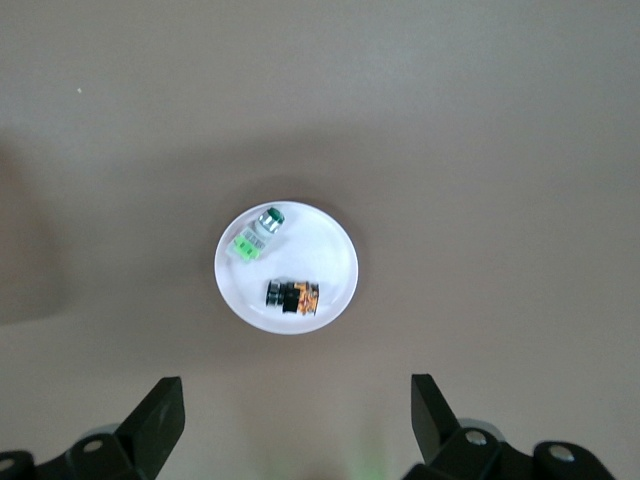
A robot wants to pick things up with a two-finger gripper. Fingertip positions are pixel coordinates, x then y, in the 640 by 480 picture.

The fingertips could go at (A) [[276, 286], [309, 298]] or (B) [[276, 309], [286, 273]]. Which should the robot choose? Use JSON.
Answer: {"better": "B", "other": "too_narrow"}

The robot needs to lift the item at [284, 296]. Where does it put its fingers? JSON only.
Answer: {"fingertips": [[262, 282], [323, 301]]}

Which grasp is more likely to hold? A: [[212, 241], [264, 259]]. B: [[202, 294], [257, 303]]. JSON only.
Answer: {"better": "A", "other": "slips"}

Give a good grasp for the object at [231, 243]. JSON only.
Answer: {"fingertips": [[209, 256], [272, 251]]}

